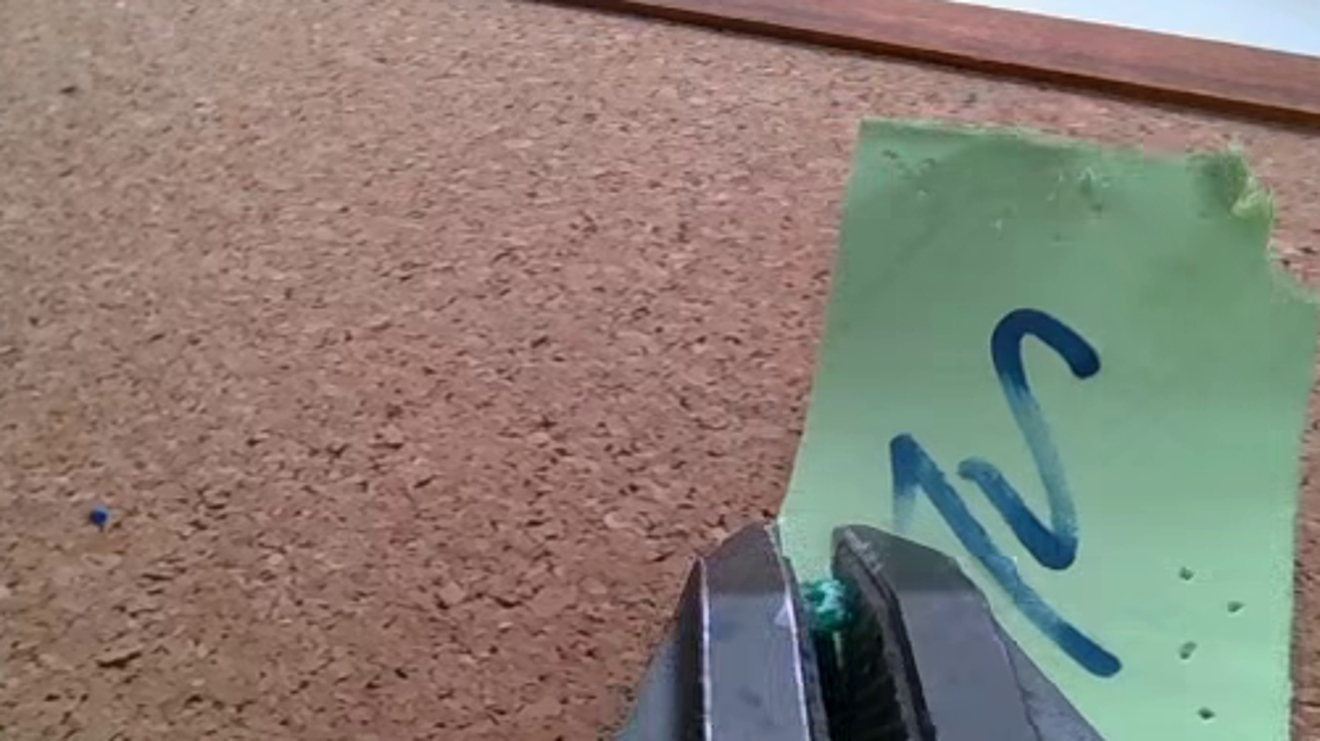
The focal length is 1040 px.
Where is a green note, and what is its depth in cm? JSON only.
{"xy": [1068, 354], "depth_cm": 11.6}
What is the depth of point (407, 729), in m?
0.10
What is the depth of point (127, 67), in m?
0.19
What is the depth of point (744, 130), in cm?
16.5
